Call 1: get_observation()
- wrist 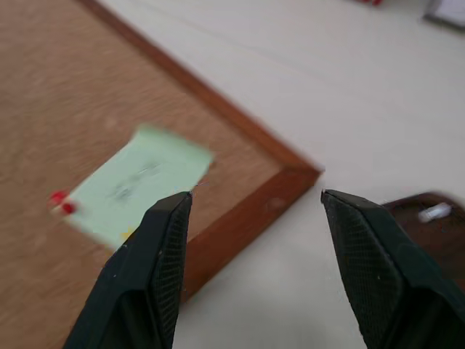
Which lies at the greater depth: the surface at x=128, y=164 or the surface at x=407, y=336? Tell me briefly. The surface at x=128, y=164, I'd say.
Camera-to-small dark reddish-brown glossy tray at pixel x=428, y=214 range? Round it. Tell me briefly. Around 0.17 m.
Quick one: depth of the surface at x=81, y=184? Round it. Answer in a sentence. I'd estimate 0.16 m.
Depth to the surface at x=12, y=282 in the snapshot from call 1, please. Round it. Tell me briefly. Estimated at 0.12 m.
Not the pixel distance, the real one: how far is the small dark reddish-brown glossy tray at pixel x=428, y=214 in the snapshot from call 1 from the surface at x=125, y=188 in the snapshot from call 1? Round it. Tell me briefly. Close to 0.18 m.
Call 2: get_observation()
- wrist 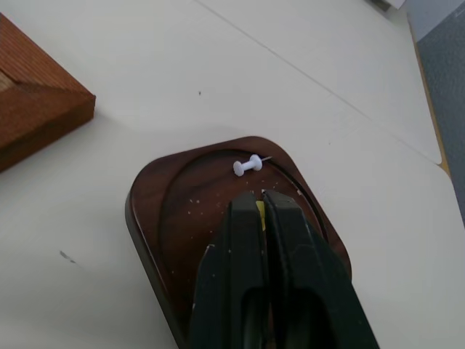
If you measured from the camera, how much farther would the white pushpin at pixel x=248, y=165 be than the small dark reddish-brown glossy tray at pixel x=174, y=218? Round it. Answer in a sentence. It's 0.03 m deeper.
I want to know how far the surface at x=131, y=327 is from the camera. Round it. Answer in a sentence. The surface at x=131, y=327 sits about 0.10 m away.
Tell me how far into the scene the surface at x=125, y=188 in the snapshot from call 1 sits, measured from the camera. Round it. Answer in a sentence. It's roughly 0.16 m from the lens.
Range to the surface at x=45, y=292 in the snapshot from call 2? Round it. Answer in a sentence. It's about 0.09 m away.
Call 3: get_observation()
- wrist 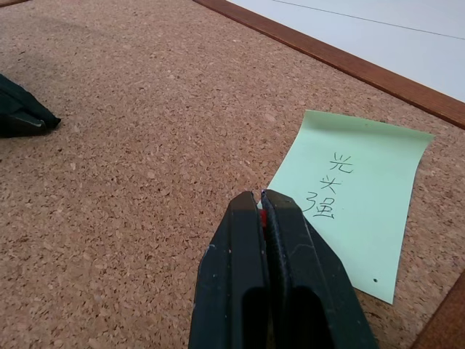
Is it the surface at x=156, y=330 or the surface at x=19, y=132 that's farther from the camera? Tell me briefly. The surface at x=19, y=132.
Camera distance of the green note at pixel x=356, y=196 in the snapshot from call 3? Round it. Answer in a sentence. The depth is 0.11 m.
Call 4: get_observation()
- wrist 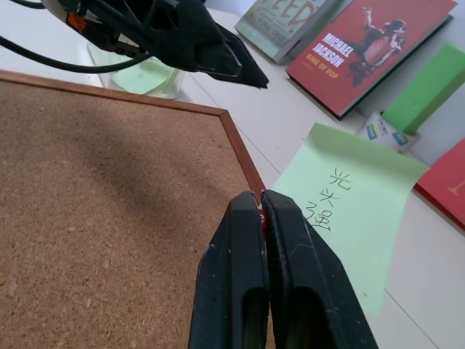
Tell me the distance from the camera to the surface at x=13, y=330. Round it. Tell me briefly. Roughly 0.15 m from the viewpoint.
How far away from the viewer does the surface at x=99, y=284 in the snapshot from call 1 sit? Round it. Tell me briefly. About 0.06 m.
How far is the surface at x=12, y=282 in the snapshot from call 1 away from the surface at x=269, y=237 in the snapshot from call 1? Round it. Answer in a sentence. My estimate is 0.12 m.
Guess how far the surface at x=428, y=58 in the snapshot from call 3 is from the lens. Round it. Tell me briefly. About 0.20 m from the camera.
